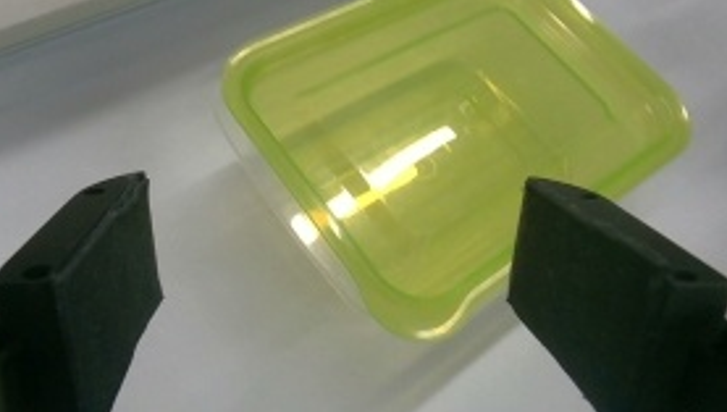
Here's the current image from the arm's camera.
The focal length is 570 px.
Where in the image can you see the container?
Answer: (455, 132)
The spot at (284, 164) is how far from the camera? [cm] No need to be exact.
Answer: about 17 centimetres
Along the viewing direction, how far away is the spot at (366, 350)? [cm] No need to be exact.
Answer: about 20 centimetres
